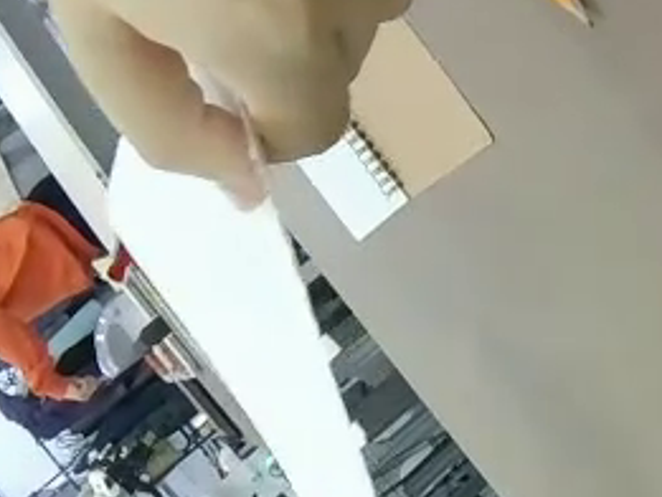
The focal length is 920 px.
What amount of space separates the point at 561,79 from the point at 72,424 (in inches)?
155.42

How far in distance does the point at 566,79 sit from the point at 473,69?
6.8 cm

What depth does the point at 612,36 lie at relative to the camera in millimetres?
353

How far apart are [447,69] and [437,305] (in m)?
0.262

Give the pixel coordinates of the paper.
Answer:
(300, 399)

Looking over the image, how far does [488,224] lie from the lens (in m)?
0.544

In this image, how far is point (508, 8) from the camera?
1.313 feet

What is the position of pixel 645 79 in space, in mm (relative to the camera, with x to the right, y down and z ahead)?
(124, -70, 352)

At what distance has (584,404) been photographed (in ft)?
1.938

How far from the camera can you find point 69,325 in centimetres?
401.9

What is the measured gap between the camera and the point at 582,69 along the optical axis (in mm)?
382

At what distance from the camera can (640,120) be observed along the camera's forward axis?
371 millimetres

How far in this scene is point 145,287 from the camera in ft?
7.600

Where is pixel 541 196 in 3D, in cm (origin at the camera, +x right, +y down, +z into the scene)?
(11.0, -2.8, 47.5)
